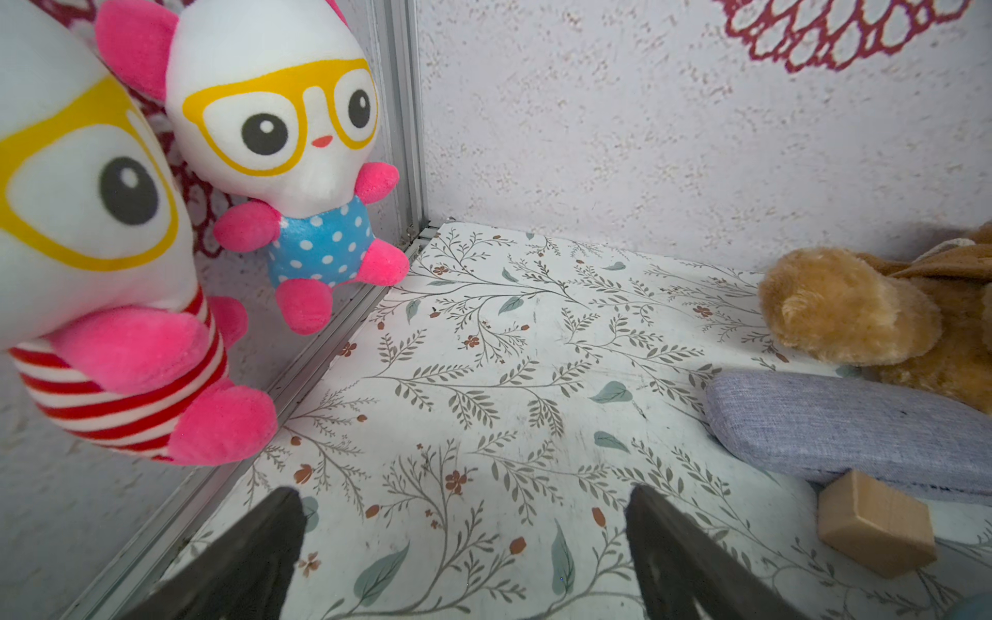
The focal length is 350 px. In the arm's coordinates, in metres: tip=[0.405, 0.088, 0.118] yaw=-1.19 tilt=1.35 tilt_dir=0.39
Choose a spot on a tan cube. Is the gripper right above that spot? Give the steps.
Tan cube: pixel (874, 531)
Spot straight below the gripper: (475, 613)
Offset right in the picture ≈ 0.195 m
Offset up in the picture ≈ 0.023 m
Picture right, in the arm's axes = (cos(yaw), sin(yaw)) = (cos(-1.19), sin(-1.19)) = (0.372, -0.928)
Picture up, in the arm's axes = (-sin(yaw), cos(yaw)) = (0.928, 0.372)
Move = offset right · picture right + offset up · picture up = 0.195 · (0.372, -0.928) + 0.023 · (0.928, 0.372) = (0.094, -0.172) m
New position = tip + move = (0.405, 0.088) + (0.094, -0.172) = (0.499, -0.084) m
Distance to move = √(0.094² + (-0.172)²) = 0.196 m
Lined up (within 0.02 m)? 0.196 ≥ 0.02, so no
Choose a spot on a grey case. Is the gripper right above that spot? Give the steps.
Grey case: pixel (847, 430)
Spot straight below the gripper: (475, 613)
Offset right in the picture ≈ 0.206 m
Offset up in the picture ≈ 0.065 m
Picture right, in the arm's axes = (cos(yaw), sin(yaw)) = (cos(-1.19), sin(-1.19)) = (0.372, -0.928)
Picture up, in the arm's axes = (-sin(yaw), cos(yaw)) = (0.928, 0.372)
Move = offset right · picture right + offset up · picture up = 0.206 · (0.372, -0.928) + 0.065 · (0.928, 0.372) = (0.137, -0.167) m
New position = tip + move = (0.405, 0.088) + (0.137, -0.167) = (0.542, -0.079) m
Distance to move = √(0.137² + (-0.167)²) = 0.216 m
Lined up (within 0.02 m)? 0.216 ≥ 0.02, so no
